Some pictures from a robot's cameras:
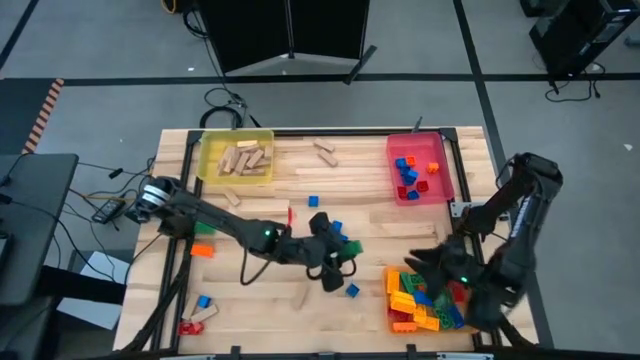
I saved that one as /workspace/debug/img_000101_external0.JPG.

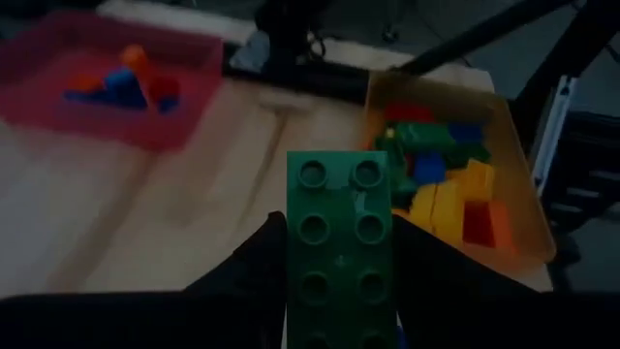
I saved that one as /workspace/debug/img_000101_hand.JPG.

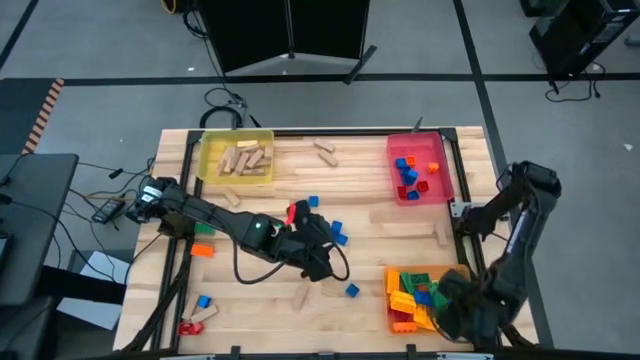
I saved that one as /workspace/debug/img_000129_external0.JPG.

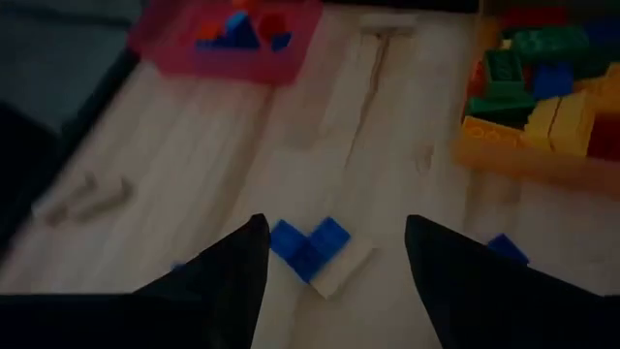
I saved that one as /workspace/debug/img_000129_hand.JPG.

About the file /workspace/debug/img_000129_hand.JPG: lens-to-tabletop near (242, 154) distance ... 0.401 m
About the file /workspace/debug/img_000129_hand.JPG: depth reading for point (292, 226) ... 0.330 m
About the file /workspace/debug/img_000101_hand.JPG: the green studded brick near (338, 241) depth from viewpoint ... 0.091 m
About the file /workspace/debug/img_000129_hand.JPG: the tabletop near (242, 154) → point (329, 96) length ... 0.138 m
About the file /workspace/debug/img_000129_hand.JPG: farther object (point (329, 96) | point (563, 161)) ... point (329, 96)
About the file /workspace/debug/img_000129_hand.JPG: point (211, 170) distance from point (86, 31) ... 2.388 m
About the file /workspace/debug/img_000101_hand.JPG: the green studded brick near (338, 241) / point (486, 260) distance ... 0.268 m
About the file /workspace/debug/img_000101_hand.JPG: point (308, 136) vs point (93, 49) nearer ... point (308, 136)
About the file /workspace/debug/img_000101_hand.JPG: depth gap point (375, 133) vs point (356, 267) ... 0.352 m
